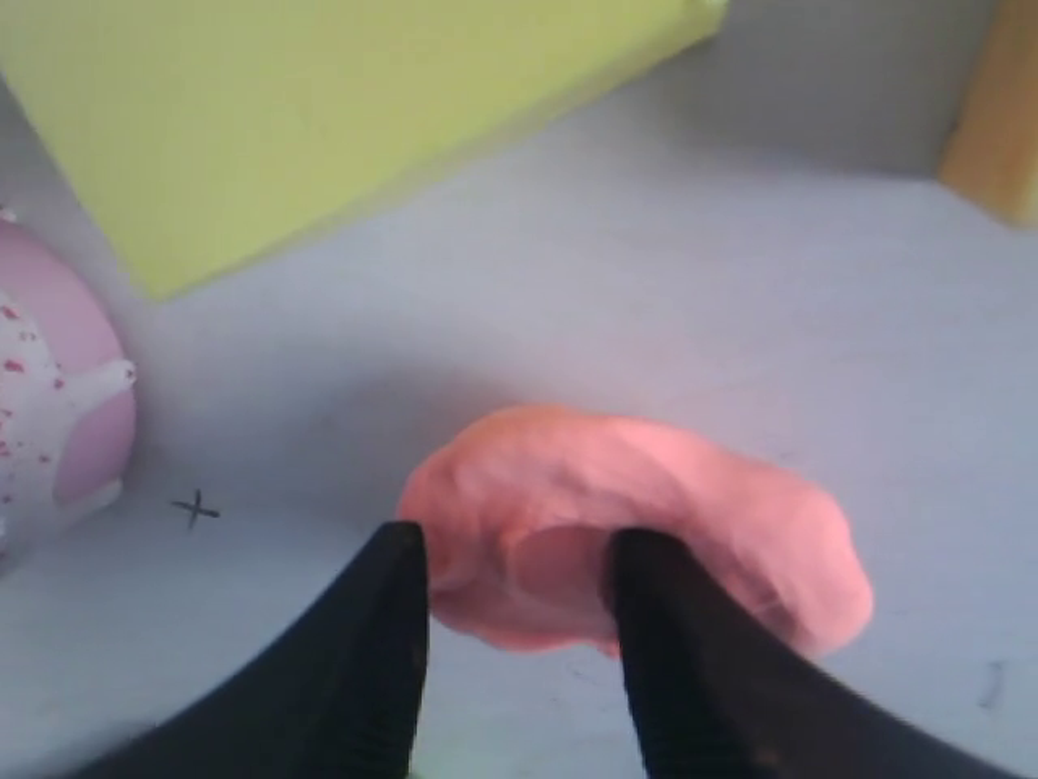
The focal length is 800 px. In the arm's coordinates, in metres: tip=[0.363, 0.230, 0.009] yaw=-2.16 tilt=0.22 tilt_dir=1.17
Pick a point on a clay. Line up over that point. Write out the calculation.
Clay: at (649, 489)
Going straight down, the gripper lands at: (527, 582)
Offset right in the picture ~ 0.017 m
Offset up in the picture ~ 0.018 m
Picture right, in the arm's axes = (cos(yaw), sin(yaw)) = (cos(-2.16), sin(-2.16)) = (-0.556, -0.831)
Picture up, in the arm's axes = (-sin(yaw), cos(yaw)) = (0.831, -0.556)
Move = offset right * picture right + offset up * picture up = 0.017 * (-0.556, -0.831) + 0.018 * (0.831, -0.556) = (0.006, -0.024) m
Goal = tip + move = (0.363, 0.230) + (0.006, -0.024) = (0.369, 0.206) m
Length of the move = sqrt(0.006**2 + (-0.024)**2) = 0.025 m
Lined up to begin with (within 0.02 m)? 0.025 >= 0.02, so no
